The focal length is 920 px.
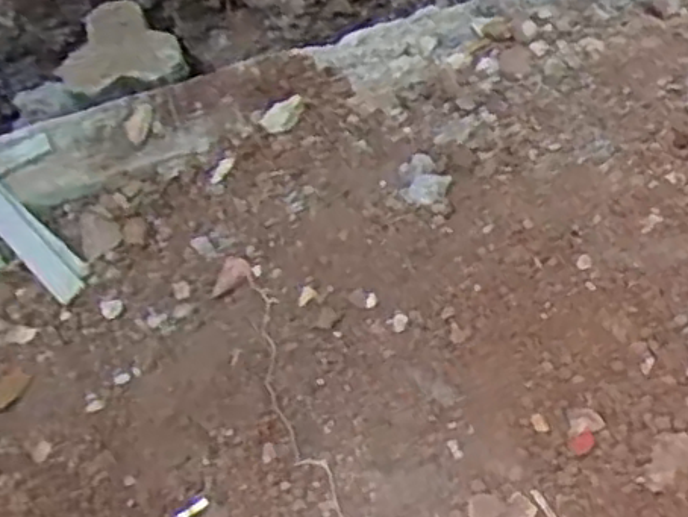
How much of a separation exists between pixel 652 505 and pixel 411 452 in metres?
0.219

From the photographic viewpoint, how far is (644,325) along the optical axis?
842mm

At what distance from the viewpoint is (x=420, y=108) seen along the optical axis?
129.5cm

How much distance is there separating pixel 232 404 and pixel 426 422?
0.251 metres

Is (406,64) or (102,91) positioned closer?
(406,64)

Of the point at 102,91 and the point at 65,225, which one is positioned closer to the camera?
the point at 65,225

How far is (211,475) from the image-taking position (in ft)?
3.087

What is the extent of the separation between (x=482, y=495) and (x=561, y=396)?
0.117m

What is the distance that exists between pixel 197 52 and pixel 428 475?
91.4 cm

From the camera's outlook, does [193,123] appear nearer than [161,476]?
No

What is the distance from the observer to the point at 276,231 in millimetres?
1194

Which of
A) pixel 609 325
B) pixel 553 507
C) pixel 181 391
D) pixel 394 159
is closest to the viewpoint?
pixel 553 507

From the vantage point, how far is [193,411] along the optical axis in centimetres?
105.1

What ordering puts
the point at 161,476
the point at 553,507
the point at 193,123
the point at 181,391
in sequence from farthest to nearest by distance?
the point at 193,123
the point at 181,391
the point at 161,476
the point at 553,507

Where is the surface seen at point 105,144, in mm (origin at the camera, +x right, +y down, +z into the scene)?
(-349, -167, 1363)

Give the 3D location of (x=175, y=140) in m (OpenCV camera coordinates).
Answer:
(-0.245, -0.172, 1.349)

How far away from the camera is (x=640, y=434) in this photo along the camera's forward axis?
782 millimetres

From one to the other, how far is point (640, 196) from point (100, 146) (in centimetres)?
79.5

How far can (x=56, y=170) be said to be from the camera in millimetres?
1349

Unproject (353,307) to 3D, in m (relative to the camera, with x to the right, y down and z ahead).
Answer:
(0.011, 0.055, 1.033)

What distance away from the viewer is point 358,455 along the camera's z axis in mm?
874

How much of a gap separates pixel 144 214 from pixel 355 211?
33.1 cm

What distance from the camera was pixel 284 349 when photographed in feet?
3.438
